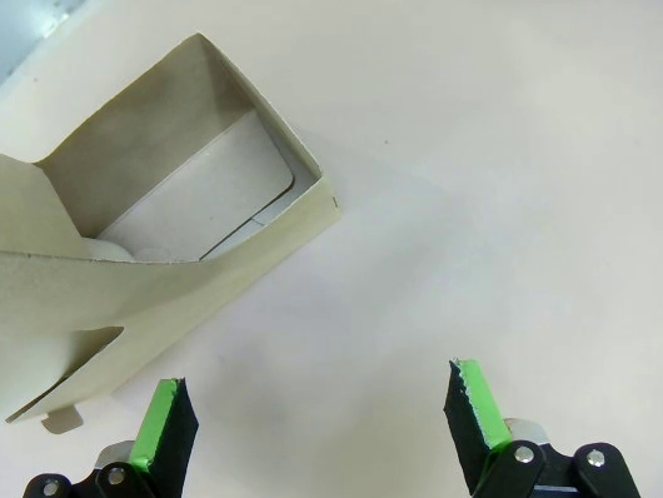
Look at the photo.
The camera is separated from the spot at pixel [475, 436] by 105 mm.
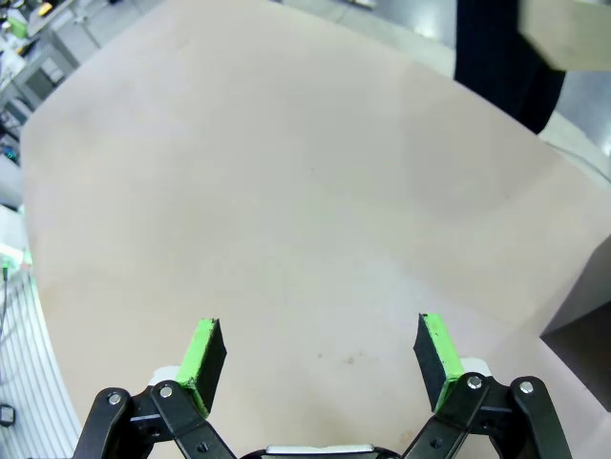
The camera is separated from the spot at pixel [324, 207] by 339 mm.
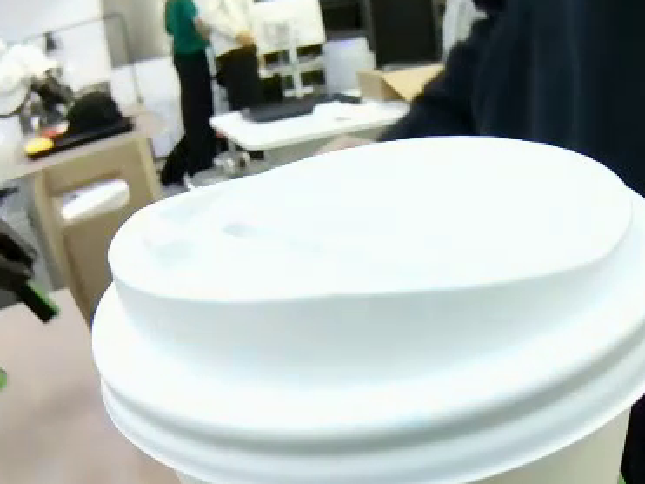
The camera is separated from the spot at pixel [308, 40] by 5059 mm.
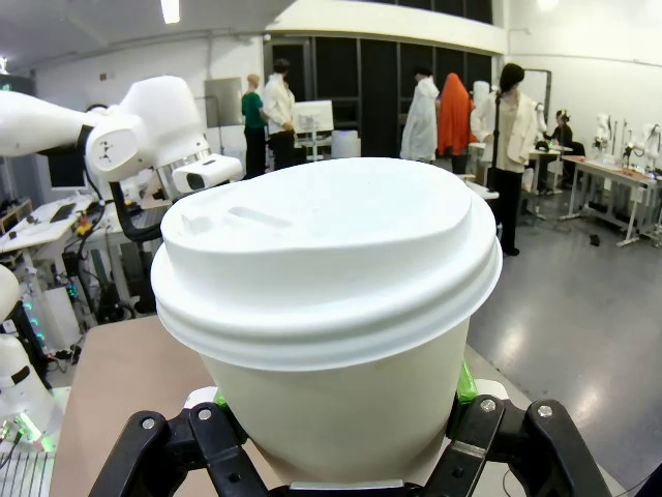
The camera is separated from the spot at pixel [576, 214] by 4385 mm.
